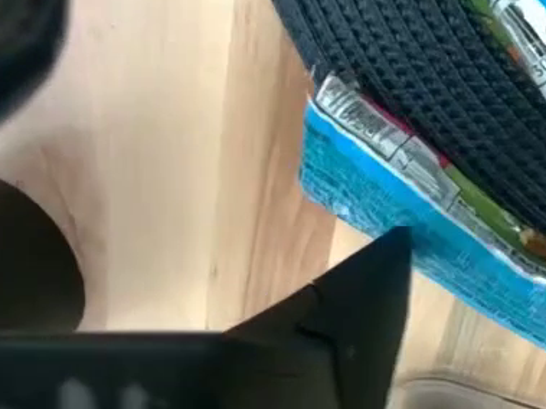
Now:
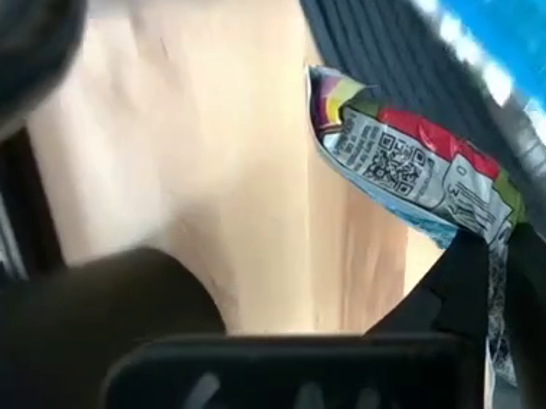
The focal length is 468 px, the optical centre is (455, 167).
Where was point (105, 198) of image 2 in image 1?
out of view
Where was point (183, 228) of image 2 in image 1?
[38, 150]
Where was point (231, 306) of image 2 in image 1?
[94, 250]
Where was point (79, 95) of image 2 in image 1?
out of view
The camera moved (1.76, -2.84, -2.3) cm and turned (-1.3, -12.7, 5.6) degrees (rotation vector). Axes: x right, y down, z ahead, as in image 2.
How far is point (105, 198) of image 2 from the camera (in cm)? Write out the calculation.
Same point in image 1: out of view, so can't triangulate
Depth ≈ 24.9 cm
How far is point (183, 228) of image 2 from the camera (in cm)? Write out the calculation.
Same point in image 1: (38, 150)
Lens distortion: too large to triangulate
Depth ≈ 23.1 cm
